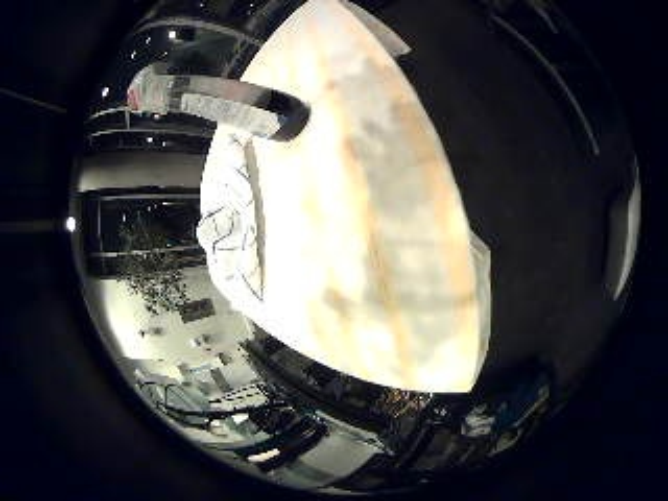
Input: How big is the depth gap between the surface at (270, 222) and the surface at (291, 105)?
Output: 3.2 in
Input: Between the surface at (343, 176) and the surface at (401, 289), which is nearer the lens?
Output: the surface at (401, 289)
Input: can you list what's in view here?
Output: there's a big bright pale surface with tan streaks, a dark and light elongated object over its edge, something white and crumpled-looking with dark lines, a leafy plant, and a dark cluttered room around them.
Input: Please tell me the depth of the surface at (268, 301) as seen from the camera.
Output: 10.6 in
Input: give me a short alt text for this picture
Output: fisheye view of a bright streaked surface in a dark room
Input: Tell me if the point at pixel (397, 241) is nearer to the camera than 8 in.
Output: yes
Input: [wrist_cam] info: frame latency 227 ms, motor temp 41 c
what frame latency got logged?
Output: the logged frame latency was 227 ms.
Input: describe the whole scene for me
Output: it's a round fisheye view with black all around the edges. a glowing whitish surface with tan streaks fills the middle, and a long dark and light object pokes over its upper left side. the left and bottom show a warped room with a plant and some clutter, while the right side is mostly dark.
